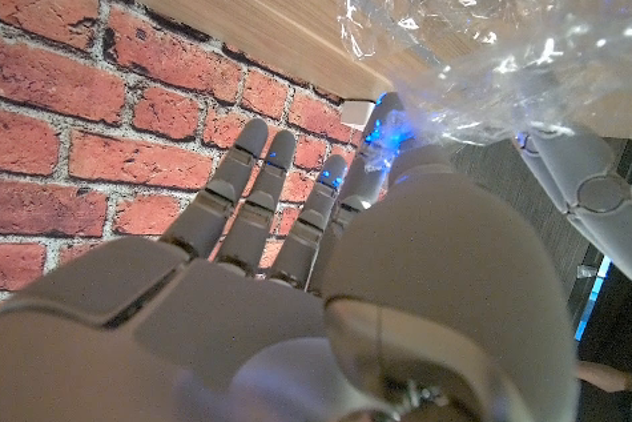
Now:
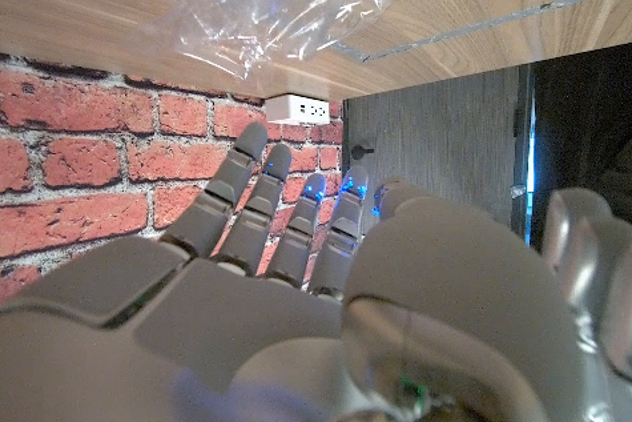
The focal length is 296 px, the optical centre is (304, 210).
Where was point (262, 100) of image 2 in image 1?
[342, 100]
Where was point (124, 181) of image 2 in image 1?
[196, 141]
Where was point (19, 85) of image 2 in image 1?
[134, 30]
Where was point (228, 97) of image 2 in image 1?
[309, 89]
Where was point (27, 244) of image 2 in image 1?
[103, 173]
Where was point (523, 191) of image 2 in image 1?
[593, 273]
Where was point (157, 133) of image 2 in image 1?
[237, 105]
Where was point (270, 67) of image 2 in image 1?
[361, 71]
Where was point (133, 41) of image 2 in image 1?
[243, 15]
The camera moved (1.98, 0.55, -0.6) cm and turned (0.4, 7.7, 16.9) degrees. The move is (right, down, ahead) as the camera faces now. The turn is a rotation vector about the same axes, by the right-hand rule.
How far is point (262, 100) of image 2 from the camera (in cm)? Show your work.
Same point in image 1: (342, 100)
Lens distortion: small, but non-square pixels can throw off triangulation
Depth ≈ 63.7 cm
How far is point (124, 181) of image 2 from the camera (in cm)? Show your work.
Same point in image 1: (196, 141)
Lens distortion: small
Without the rotation = (196, 141) rotated by (-0.4, -7.7, -16.9) degrees = (132, 181)
Parallax in x = 132 - 124 = 8 px, too small to triangulate
Depth ≈ 43.4 cm
